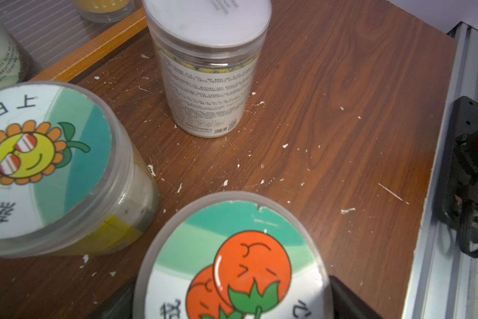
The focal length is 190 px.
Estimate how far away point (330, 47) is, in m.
0.28
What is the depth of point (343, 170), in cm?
21.4
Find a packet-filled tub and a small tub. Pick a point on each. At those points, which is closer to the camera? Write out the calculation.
Packet-filled tub: pixel (57, 187), depth ~ 8.6 cm
Small tub: pixel (209, 22), depth ~ 12.1 cm
Comparison: 8.6 < 12.1
Closer: packet-filled tub
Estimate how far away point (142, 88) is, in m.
0.21
